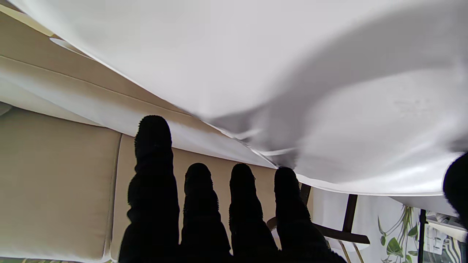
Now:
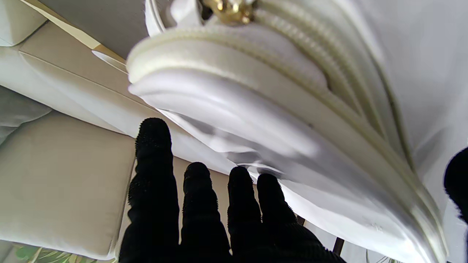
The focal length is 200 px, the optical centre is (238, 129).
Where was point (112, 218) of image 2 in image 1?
[101, 217]
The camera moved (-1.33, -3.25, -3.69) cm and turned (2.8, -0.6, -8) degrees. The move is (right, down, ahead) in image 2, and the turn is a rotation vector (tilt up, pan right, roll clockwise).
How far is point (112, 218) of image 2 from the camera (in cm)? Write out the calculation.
In image 1: (101, 217)
Lens distortion: small
With the camera's turn undone = (101, 217) rotated by (-2.8, 0.6, 8) degrees = (90, 208)
Parallax in x = 90 - 112 = -22 px
Pixels from centre = 90 - 238 = -148 px
Depth = (focal length * move right - pixels from centre * move ahead) / parallax = (200 * (-1.33) - (-148) * (-3.69)) / (-22) = (-266 - 546.12) / (-22) = -812.12 / (-22) = 36.9 cm
